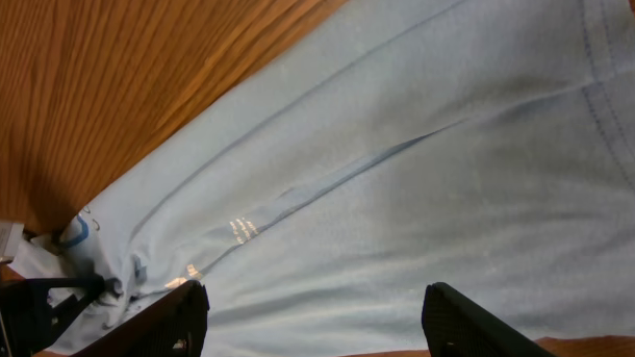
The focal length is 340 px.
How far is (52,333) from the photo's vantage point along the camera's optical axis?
31.3 cm

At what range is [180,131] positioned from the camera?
0.259 m

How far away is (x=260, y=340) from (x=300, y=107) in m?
0.232

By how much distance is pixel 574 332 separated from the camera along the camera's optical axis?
20.5 cm

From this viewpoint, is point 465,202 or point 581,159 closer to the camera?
point 581,159

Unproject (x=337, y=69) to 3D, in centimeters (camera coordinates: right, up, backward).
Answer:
(1.2, 6.3, -19.5)

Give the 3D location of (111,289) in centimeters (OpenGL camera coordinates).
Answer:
(-23.6, -12.8, -38.4)

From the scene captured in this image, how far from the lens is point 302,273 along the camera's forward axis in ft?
0.883

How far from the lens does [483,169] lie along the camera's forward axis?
18.7 centimetres

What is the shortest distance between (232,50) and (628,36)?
0.201 m

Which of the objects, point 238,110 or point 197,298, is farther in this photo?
point 238,110

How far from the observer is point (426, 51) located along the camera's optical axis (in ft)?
0.571

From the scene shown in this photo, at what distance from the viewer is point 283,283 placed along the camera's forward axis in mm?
281

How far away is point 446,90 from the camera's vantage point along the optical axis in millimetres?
178

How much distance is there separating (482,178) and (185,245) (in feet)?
0.819

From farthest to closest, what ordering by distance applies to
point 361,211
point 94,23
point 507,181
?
point 94,23 > point 361,211 > point 507,181

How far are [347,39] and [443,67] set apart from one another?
0.054 metres

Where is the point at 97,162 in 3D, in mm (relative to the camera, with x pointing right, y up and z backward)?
(-209, 15, -316)

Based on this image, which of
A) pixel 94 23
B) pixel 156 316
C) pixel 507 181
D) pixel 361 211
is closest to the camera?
pixel 156 316

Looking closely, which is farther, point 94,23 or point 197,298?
point 94,23

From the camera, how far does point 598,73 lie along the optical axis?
152 mm

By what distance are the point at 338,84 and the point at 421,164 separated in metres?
0.068

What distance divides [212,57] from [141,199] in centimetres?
16.4
